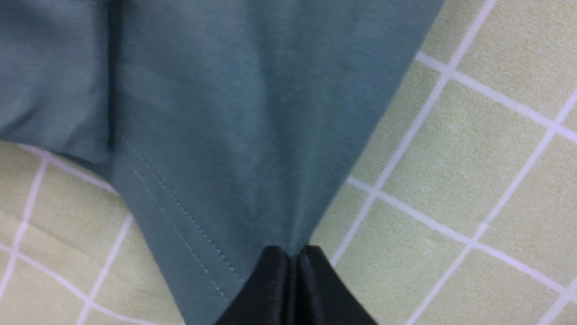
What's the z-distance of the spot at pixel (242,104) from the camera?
15.9 centimetres from the camera.
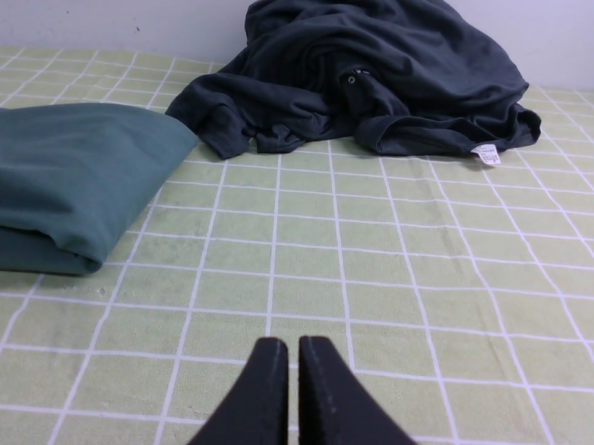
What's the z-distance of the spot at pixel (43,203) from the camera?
32.5 centimetres from the camera.
